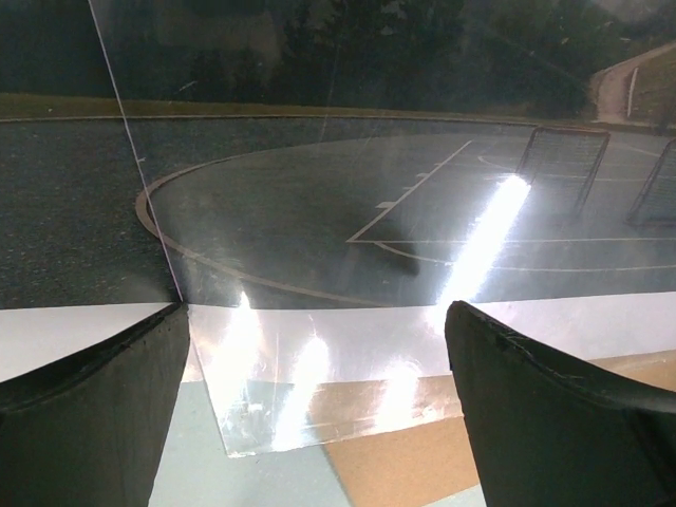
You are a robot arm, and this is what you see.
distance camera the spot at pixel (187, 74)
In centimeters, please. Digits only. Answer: 11.2
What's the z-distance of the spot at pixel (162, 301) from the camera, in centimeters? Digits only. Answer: 14.5
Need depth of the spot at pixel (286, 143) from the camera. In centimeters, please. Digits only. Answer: 12.7
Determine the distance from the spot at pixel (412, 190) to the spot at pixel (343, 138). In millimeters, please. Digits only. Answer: 29
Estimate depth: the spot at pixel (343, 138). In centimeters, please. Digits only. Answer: 13.0
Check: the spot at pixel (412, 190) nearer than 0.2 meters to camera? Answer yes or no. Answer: Yes.
